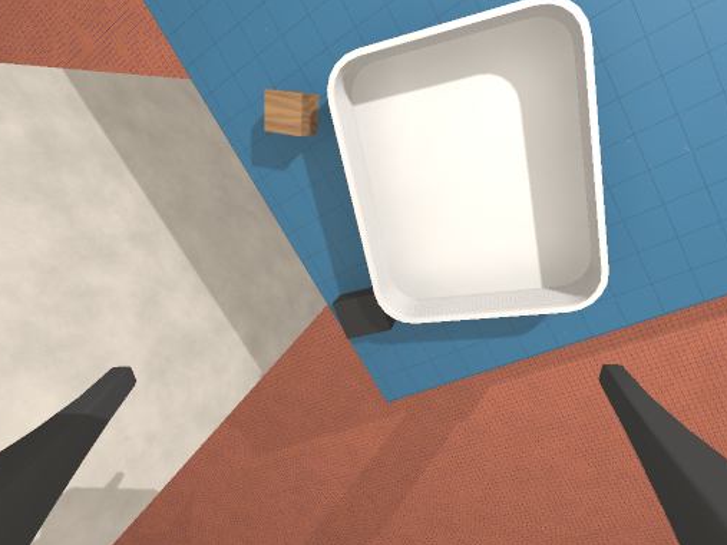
Range to the block near (x=362, y=313)? Answer: 36.1 cm
I need to know which of the cube near (x=291, y=112) and the spot at (x=349, y=527) is farther from the camera. Answer: The spot at (x=349, y=527)
Could you check which is nearer to the camera, the spot at (x=443, y=353) or the spot at (x=450, y=83)? Answer: The spot at (x=450, y=83)
